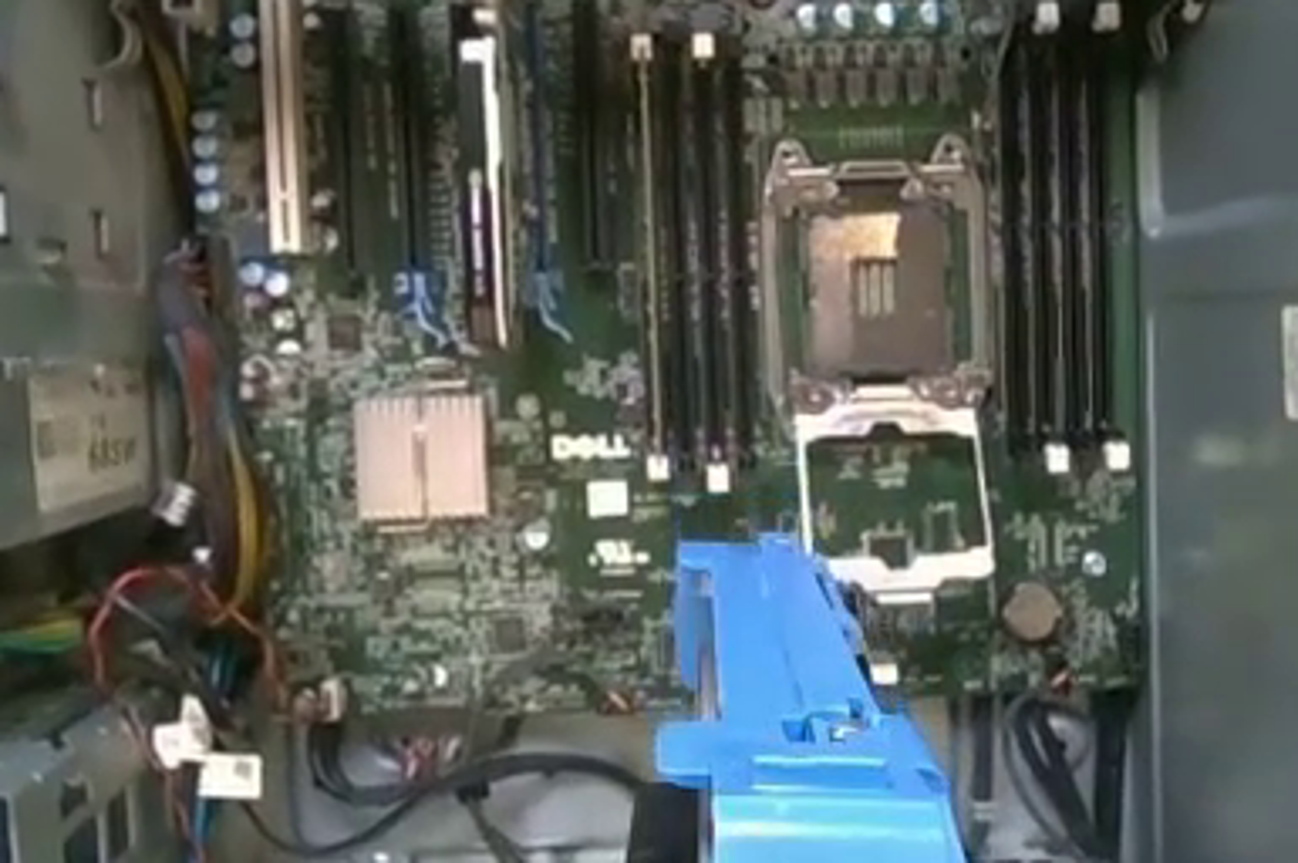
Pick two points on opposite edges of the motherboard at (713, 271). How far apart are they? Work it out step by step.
Real size ≈ 30.9 cm
Edges: (241, 294), (1130, 251)
Apparent size = √((1130 − 241)² + (294 − 251)²) = 890 px
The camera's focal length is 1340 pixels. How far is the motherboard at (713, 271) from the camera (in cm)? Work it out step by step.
Distance from the camera = focal length × real size ÷ apparent size = 1340 × 30.9 ÷ 890 = 46.5 cm
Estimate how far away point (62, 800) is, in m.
0.36
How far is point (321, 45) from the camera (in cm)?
45.6
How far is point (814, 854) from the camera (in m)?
0.11
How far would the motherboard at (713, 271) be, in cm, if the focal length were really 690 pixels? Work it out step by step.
Distance from the camera = focal length × real size ÷ apparent size = 690 × 30.9 ÷ 890 = 24.0 cm
